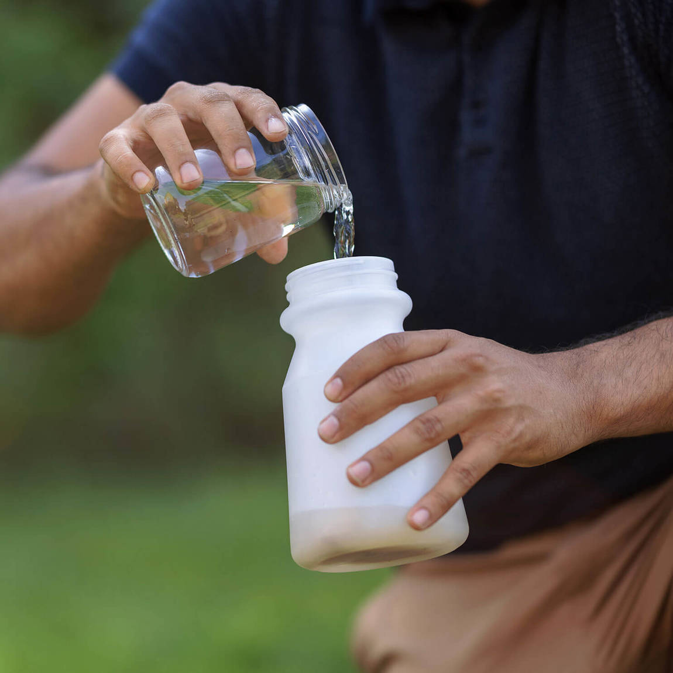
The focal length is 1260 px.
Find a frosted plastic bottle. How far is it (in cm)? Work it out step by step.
Position in the image: (318, 464)
Edge pixels: (329, 263), (372, 566)
Size in the image = √((372 - 329)² + (566 - 263)²) = 306 px
True size ≈ 18.5 cm
Depth = focal length × true size / size in the image = 1260 × 18.5 / 306 = 76.2 cm
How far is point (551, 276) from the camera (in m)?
1.07
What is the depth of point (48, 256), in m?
1.09
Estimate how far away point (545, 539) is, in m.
1.05
